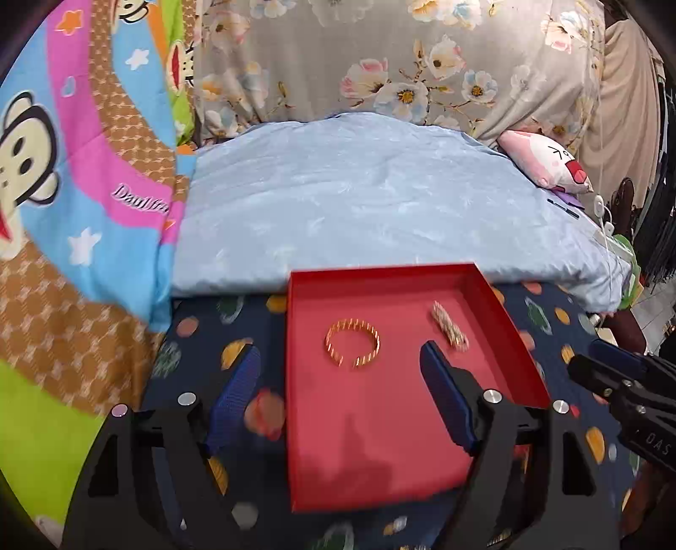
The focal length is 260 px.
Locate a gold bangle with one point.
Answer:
(352, 343)

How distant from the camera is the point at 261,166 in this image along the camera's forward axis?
57.2cm

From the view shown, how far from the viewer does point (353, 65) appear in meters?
0.714

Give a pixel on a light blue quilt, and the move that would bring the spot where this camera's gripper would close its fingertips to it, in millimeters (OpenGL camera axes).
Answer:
(359,203), offset (38, 161, -314)

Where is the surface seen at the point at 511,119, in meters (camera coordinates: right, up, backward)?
(0.742, 0.667, -0.782)

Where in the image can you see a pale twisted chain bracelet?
(450, 325)

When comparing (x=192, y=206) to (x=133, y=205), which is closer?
(x=133, y=205)

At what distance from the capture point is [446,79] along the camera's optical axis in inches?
28.88

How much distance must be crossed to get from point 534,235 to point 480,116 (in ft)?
2.465

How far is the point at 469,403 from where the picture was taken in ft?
0.227

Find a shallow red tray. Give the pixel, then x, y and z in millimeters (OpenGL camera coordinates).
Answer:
(408, 409), at (69, -131, -223)

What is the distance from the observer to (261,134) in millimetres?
765

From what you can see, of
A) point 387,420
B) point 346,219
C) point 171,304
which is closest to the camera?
point 387,420

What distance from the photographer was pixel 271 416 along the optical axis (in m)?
0.214

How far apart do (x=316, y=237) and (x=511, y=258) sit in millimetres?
318

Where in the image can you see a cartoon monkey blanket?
[63,190]

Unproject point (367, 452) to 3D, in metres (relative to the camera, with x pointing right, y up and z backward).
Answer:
(0.026, -0.157, -0.191)

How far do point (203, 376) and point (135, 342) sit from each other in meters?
0.089

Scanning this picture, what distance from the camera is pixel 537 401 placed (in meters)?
0.181

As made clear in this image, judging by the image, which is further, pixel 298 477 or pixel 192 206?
pixel 192 206

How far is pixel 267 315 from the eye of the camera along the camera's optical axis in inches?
12.09

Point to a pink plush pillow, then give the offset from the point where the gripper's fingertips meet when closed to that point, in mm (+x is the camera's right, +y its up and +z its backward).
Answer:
[545, 163], offset (780, 456, -548)

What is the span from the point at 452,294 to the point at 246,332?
274 millimetres
